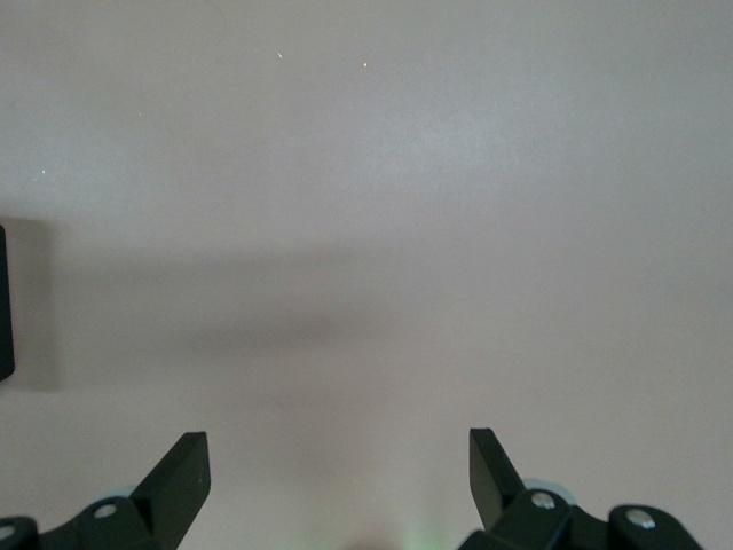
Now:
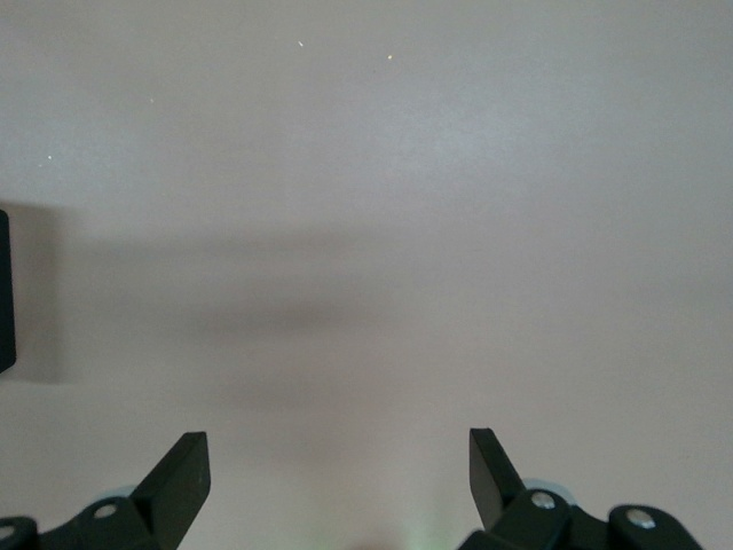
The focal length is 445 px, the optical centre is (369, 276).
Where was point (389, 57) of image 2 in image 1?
[365, 65]
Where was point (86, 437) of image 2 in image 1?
[85, 443]
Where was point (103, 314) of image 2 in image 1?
[98, 321]
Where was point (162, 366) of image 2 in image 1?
[156, 370]
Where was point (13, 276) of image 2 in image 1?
[10, 288]
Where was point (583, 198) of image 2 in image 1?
[557, 193]
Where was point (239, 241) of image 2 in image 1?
[228, 245]
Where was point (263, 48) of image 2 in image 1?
[245, 61]
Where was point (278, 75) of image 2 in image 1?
[260, 85]
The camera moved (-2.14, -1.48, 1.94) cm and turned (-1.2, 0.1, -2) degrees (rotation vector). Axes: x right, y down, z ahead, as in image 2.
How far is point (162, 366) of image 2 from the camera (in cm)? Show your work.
Match in image 1: (156, 370)
Lens distortion: small
Corrected for the turn = (156, 370) rotated by (1.2, -0.1, 2) degrees = (153, 353)
Shift in y = 353 - 366 = -13 px
Pixels from centre = 353 - 276 = 77 px
Depth = (focal length * move down - pixels from centre * move ahead) / shift = (445 * (-1.48) - 77 * 1.94) / (-13) = (-658.6 - 149.38) / (-13) = -807.98 / (-13) = 62.2 cm
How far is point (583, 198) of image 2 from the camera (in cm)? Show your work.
Match in image 1: (557, 193)
Lens distortion: small
Corrected for the turn = (557, 193) rotated by (1.2, -0.1, 2) degrees = (560, 190)
Shift in x = 560 - 583 = -23 px
Pixels from centre = 560 - 369 = 191 px
Depth = (focal length * move right - pixels from centre * move ahead) / shift = (445 * (-2.14) - 191 * 1.94) / (-23) = (-952.3 - 370.54) / (-23) = -1322.84 / (-23) = 57.5 cm
